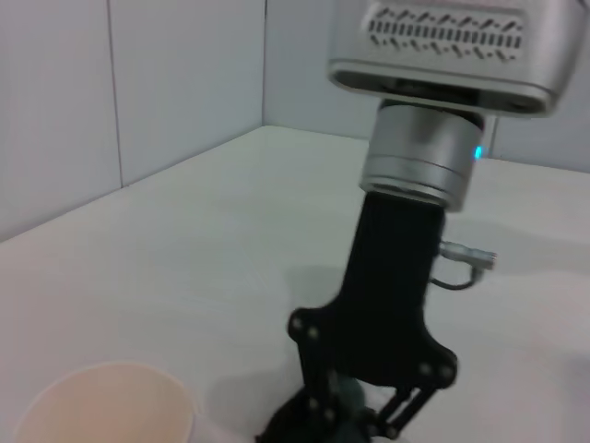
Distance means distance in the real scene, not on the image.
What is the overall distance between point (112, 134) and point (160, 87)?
10.2 centimetres

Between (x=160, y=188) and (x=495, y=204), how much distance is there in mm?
416

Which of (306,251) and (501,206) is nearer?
(306,251)

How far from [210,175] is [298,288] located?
0.299 meters

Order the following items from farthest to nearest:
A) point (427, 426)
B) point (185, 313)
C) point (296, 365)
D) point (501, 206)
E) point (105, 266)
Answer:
1. point (501, 206)
2. point (105, 266)
3. point (185, 313)
4. point (296, 365)
5. point (427, 426)

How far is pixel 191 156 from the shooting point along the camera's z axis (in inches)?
31.74

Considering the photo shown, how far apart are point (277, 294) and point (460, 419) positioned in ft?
0.591

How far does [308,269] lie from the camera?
1.707ft

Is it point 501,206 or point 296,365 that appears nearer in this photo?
point 296,365

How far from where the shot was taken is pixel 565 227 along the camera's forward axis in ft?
2.140

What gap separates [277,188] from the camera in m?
0.712

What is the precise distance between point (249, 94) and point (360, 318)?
716 millimetres

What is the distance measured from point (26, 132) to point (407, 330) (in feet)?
1.420

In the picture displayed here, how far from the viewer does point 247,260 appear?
1.739ft

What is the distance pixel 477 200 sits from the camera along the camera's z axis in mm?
715

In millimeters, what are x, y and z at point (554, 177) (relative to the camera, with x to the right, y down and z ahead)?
(385, -67, 823)

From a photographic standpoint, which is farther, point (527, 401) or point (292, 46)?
point (292, 46)

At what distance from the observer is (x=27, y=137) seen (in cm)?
54.1

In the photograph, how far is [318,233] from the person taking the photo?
597mm

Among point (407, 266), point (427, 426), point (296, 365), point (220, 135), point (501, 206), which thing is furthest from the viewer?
point (220, 135)

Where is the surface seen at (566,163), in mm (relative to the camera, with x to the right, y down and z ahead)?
(418, -91, 856)

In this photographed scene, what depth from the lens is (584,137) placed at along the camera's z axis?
833 millimetres

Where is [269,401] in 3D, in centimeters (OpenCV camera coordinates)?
(-1.2, 11.3, 36.0)
